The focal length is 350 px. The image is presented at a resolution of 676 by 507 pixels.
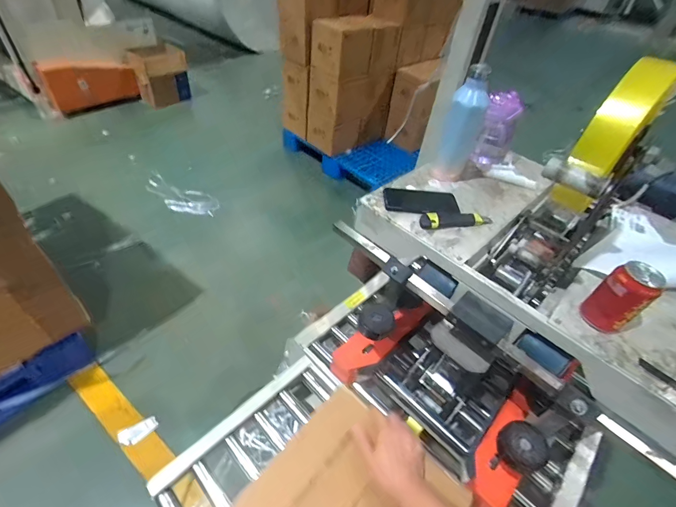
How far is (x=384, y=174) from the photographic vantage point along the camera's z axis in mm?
2341

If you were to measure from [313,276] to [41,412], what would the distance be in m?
1.429

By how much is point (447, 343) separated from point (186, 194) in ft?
6.383

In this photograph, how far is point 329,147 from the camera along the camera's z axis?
240.2 cm

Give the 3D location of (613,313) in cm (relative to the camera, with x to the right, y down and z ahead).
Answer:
(43.7, 9.5, 55.4)

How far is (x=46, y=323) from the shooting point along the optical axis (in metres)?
1.212

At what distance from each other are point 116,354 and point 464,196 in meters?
1.464

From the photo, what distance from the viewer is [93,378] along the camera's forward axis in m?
1.317

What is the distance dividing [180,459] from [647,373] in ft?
2.829

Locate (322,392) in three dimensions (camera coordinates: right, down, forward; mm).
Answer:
(-39, 345, 867)

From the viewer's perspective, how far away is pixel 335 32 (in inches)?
73.20

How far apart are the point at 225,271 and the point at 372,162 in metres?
1.289

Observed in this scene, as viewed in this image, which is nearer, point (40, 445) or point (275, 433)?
point (275, 433)

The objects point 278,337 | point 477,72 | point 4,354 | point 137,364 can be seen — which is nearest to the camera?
point 477,72

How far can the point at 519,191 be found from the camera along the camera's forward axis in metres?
0.861

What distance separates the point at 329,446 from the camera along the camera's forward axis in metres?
0.543

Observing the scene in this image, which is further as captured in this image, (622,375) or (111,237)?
(111,237)

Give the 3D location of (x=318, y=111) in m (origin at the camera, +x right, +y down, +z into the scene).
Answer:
(-0.129, -0.929, 2.292)

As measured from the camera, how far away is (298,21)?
1898mm

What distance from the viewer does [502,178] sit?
88.5 cm

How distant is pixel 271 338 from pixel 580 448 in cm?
197.5

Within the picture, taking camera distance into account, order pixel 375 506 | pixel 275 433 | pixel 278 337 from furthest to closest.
pixel 278 337 > pixel 275 433 > pixel 375 506

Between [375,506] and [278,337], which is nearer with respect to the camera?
[375,506]
